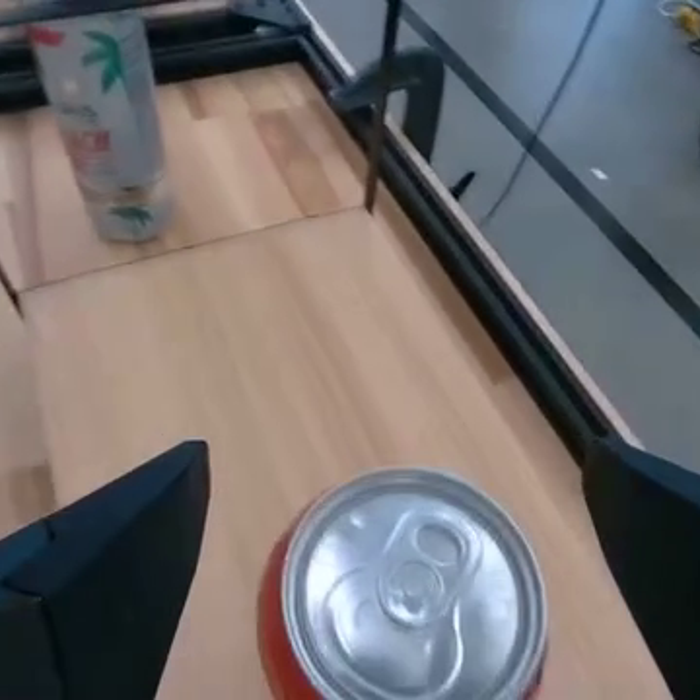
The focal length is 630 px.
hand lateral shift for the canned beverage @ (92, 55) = left: 13.7 centimetres
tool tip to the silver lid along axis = 1.8 centimetres
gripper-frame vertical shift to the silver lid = down: 4.4 centimetres
